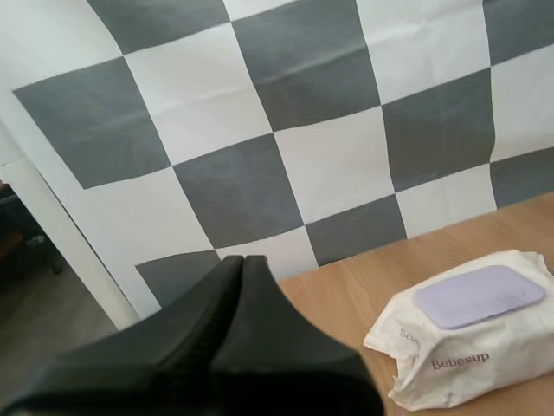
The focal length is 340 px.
<question>I need the actual distance from the point at [425, 100] to the pack at pixel [463, 333], not the on-screen one.</question>
<answer>31.4 centimetres</answer>
<question>Compute the depth of the pack at pixel [463, 333] in camera coordinates.</question>
<answer>30.3 centimetres</answer>
<question>distance from camera to the point at [80, 27]?</question>
<answer>40.4 centimetres</answer>
<question>In the actual world, the point at [338, 177] is how far from the point at [161, 266]?</question>
<answer>32.8 centimetres</answer>
<question>Along the viewing direction, how far away is the point at [311, 265]?</question>
<answer>57.0 centimetres</answer>
<question>Depth of the point at [425, 100] from the viewer?</question>
<answer>46.9 centimetres</answer>
